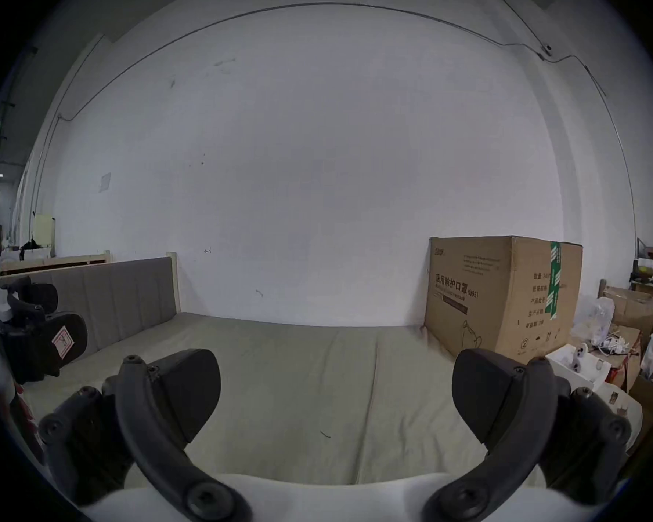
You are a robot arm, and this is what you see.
> Is the spot at pixel (x=293, y=99) at a shallower depth than the spot at pixel (x=388, y=350)? Return a boolean.
False
> the camera and the spot at pixel (x=289, y=240) less than 210 cm apart? Return a boolean.
True
> Depth-wise, the spot at pixel (x=479, y=273) or the spot at pixel (x=301, y=425): which comes first?
spot at pixel (x=301, y=425)
> Now find how far the spot at pixel (x=356, y=126) is from the spot at pixel (x=293, y=99). In centimeters, please.
42.2
